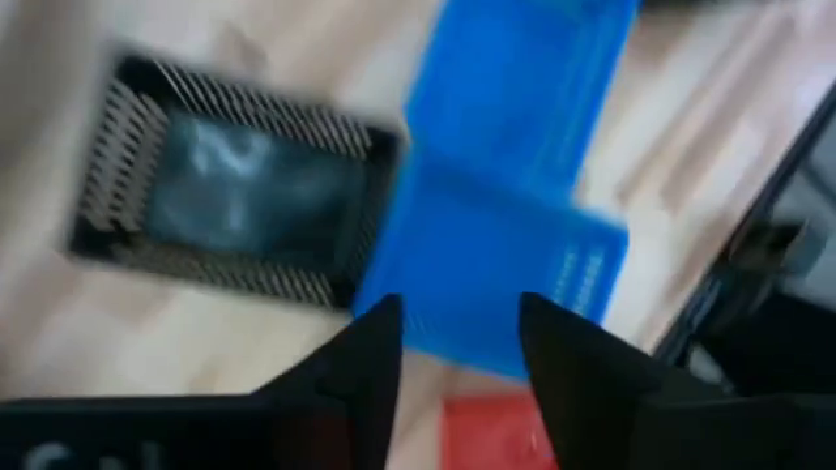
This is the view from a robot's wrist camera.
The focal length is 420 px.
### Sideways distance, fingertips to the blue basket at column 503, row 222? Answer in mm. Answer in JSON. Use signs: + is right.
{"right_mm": 47}

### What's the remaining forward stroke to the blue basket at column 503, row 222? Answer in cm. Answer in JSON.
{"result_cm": 18.9}

